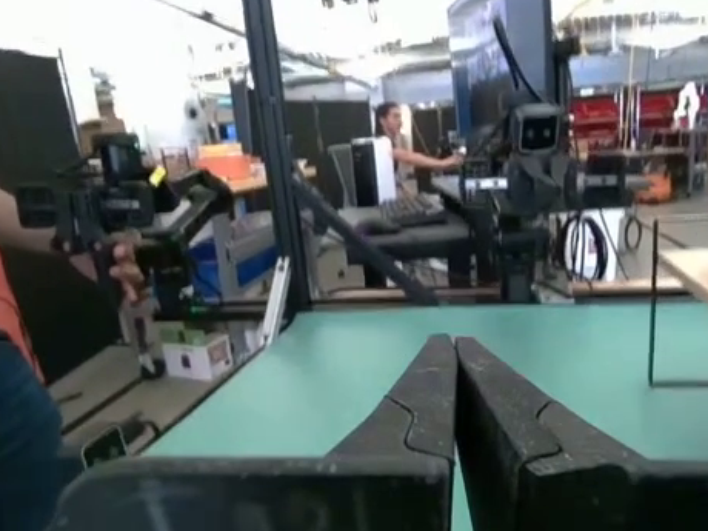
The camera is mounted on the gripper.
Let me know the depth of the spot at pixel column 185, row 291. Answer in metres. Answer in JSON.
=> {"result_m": 0.967}
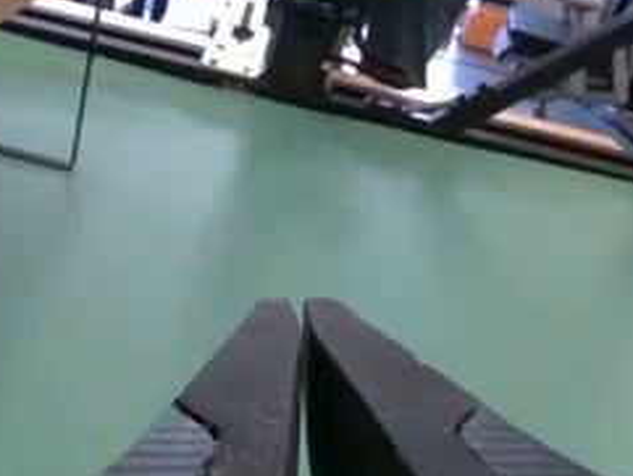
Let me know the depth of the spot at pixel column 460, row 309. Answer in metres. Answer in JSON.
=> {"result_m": 0.508}
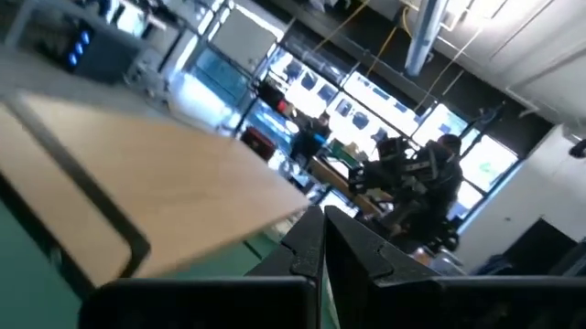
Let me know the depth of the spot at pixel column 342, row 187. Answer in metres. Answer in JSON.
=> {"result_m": 2.197}
